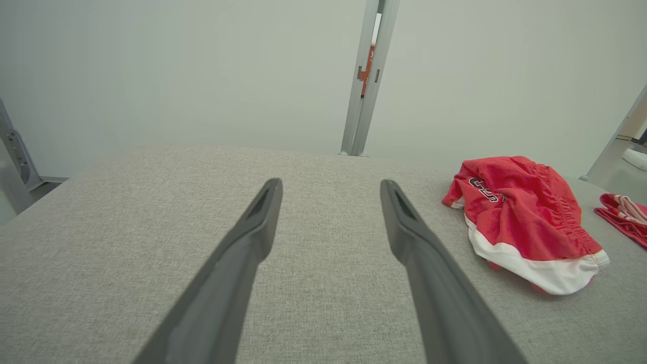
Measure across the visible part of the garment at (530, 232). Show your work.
Physical size ≈ 16.6 cm
Opposite edges: (483, 159), (570, 293)
Apparent size = √((570 - 483)² + (293 - 159)²) = 160 px
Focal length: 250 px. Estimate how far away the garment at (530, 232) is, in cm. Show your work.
Depth = focal length × physical size / apparent size = 250 × 16.6 / 160 = 25.9 cm
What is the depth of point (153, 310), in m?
0.188
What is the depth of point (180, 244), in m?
0.243
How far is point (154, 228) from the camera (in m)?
0.258
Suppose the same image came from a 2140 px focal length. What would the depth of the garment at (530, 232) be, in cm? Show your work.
Depth = focal length × physical size / apparent size = 2140 × 16.6 / 160 = 222.0 cm
